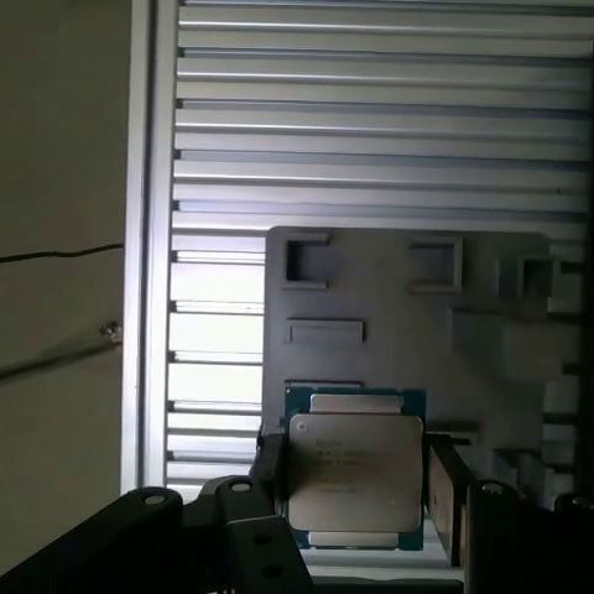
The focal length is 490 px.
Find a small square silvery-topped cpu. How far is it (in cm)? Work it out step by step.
Pixel: (355, 439)
Edges: (353, 547), (355, 388)
Apparent size = sqrt((355 - 353)^2 + (547 - 388)^2) = 159 px
Actual size: about 5.1 cm
Distance from the camera = focal length * actual size / apparent size = 490 * 5.1 / 159 = 15.7 cm
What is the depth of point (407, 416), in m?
0.156
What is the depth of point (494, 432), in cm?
37.9
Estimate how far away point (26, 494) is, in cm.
125.0
